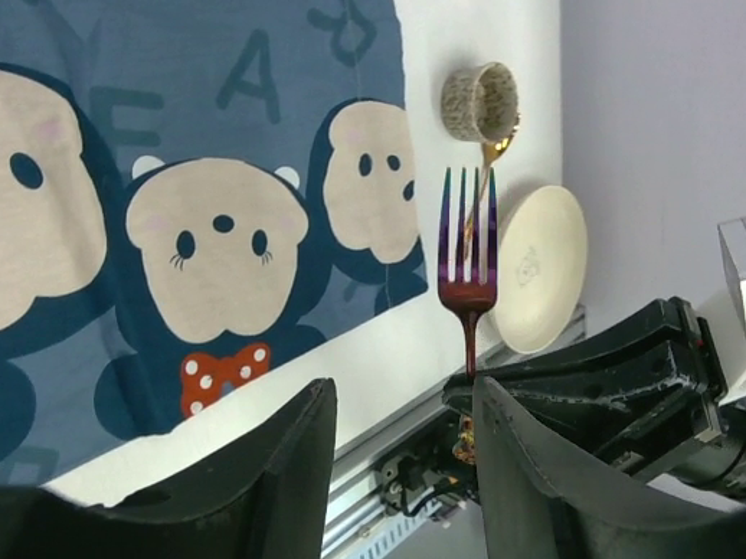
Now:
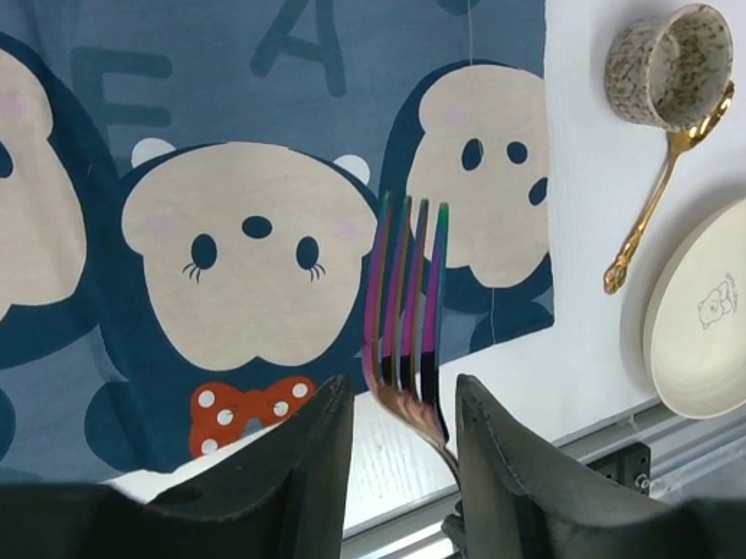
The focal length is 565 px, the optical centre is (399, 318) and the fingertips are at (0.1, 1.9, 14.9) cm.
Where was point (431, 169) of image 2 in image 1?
[339, 176]
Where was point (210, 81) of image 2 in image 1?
[189, 112]
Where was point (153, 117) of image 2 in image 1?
[148, 139]
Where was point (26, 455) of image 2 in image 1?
[45, 432]
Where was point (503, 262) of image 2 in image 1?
[391, 244]
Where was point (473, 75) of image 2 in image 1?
[361, 108]
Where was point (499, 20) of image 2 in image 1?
[375, 71]
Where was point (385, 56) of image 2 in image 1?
[305, 95]
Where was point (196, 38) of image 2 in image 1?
[179, 80]
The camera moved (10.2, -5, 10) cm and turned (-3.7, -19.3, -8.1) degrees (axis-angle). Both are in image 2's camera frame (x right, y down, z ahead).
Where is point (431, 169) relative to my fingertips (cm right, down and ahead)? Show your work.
In image 1: (339, 176)
Lens distortion: small
Corrected for the turn = (339, 176) rotated by (3.7, 19.3, 8.1) degrees = (557, 138)
Shift in x = 557 - 431 = 126 px
Pixels from centre = 557 - 399 = 158 px
Depth = (focal length × move right - pixels from centre × move ahead) / shift = (565 × 10.2 - 158 × 10) / 126 = (5763 - 1580) / 126 = 4183 / 126 = 33.2 cm
Right of the camera = (x - centre x) × depth / focal length = (431 - 399) × 33.2 / 565 = 1.9 cm
Down from the camera = (y - centre y) × depth / focal length = (169 - 318) × 33.2 / 565 = -8.8 cm
Offset = (right, down, depth) - fingertips = (1.9, -8.8, 33.2) - (0.1, 1.9, 14.9) = (1.8, -10.7, 18.3) cm
Between the fingers? no
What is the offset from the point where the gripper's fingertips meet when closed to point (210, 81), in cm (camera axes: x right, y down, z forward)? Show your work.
In image 1: (189, 112)
Lens distortion: small
Corrected for the turn = (189, 112) rotated by (3.7, 19.3, 8.1) degrees = (417, 69)
Shift in x = 417 - 210 = 207 px
Pixels from centre = 417 - 399 = 18 px
Depth = (focal length × move right - pixels from centre × move ahead) / shift = (565 × 10.2 - 18 × 10) / 207 = (5763 - 180) / 207 = 5583 / 207 = 27.0 cm
Right of the camera = (x - centre x) × depth / focal length = (210 - 399) × 27.0 / 565 = -9.0 cm
Down from the camera = (y - centre y) × depth / focal length = (81 - 318) × 27.0 / 565 = -11.3 cm
Offset = (right, down, depth) - fingertips = (-9.0, -11.3, 27.0) - (0.1, 1.9, 14.9) = (-9.1, -13.2, 12.1) cm
Between the fingers? no
